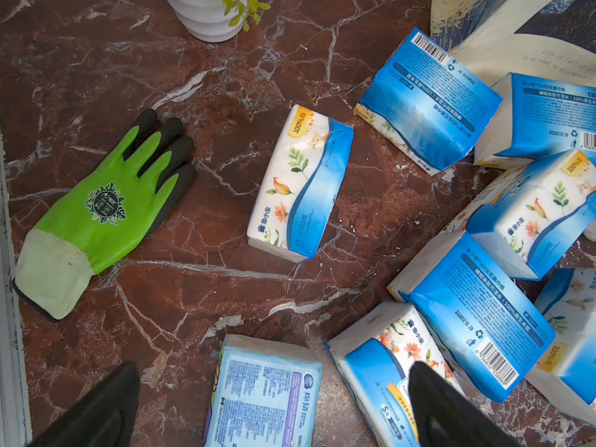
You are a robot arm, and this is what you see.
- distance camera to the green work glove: 12.1 inches
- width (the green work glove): 3.6 inches
